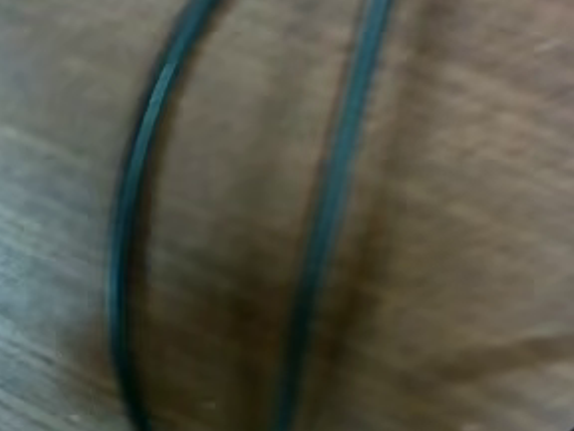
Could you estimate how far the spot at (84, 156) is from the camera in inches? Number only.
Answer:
4.1
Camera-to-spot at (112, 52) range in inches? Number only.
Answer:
4.0
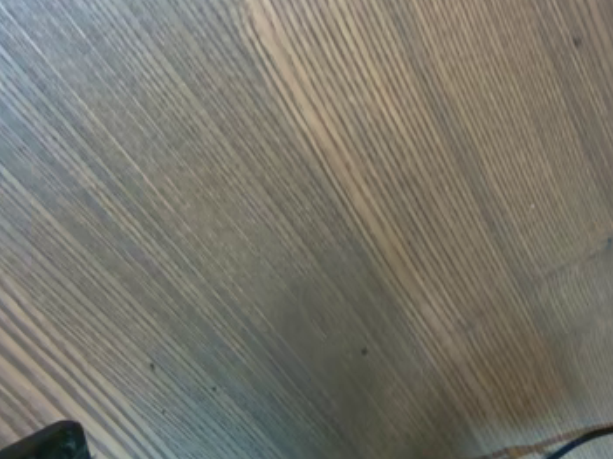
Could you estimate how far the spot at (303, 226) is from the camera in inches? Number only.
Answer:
9.0
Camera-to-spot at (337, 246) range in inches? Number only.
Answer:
9.1
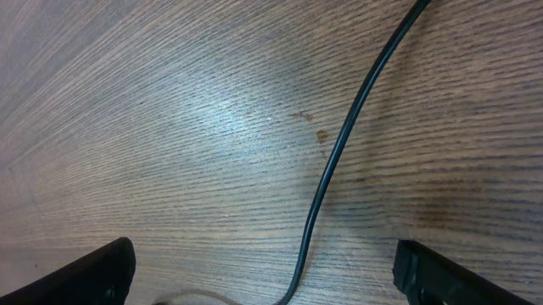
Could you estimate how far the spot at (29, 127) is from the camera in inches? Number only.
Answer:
10.8
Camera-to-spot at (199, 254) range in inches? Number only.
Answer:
7.0
